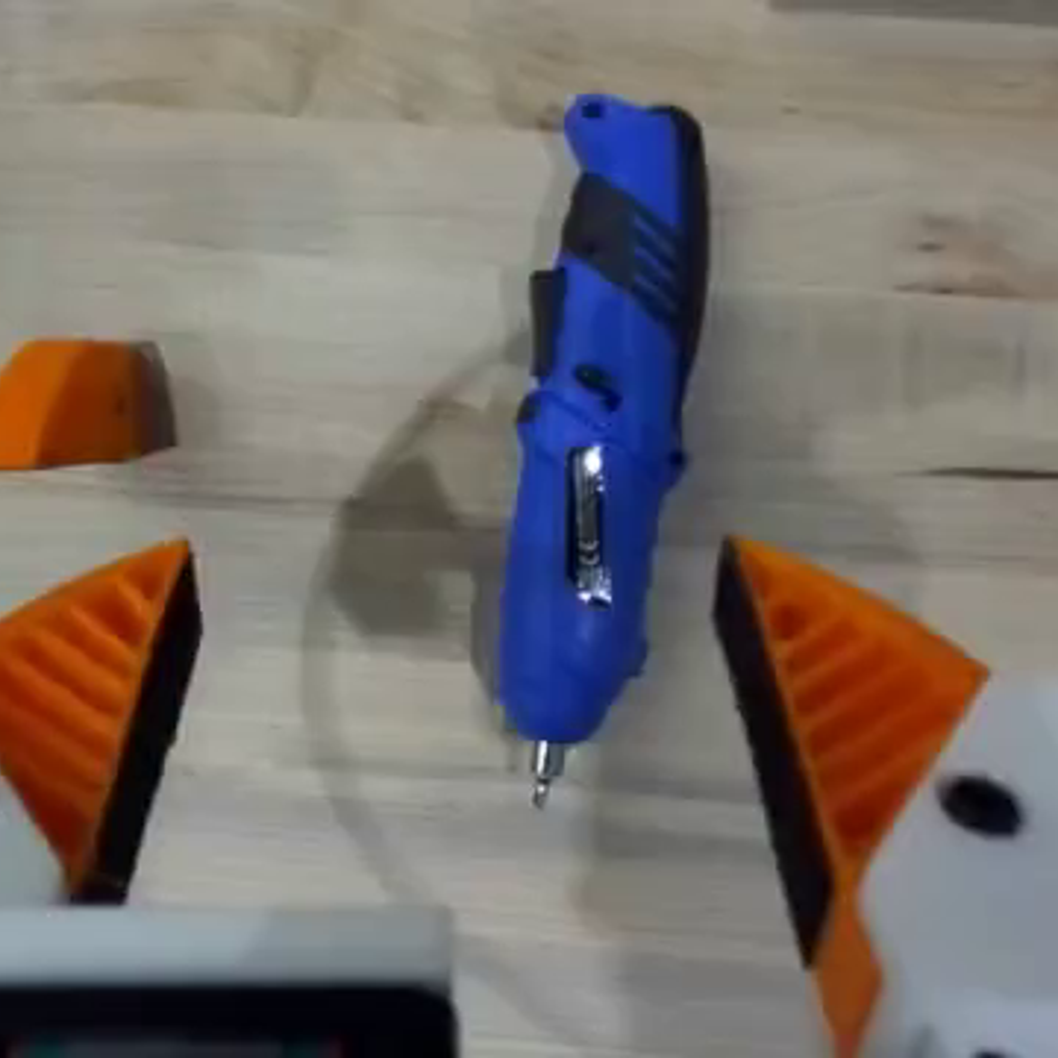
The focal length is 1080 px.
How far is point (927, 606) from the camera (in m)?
0.36
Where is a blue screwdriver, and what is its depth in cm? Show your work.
Location: (615, 298)
Endpoints: (554, 779), (641, 105)
Span in the image = sqrt((641 - 554)**2 + (779 - 105)**2) = 680 px
Actual span ~ 21.4 cm
Depth = focal length * actual span / span in the image = 1080 * 21.4 / 680 = 34.0 cm
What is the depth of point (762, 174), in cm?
35.7
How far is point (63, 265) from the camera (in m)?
0.37
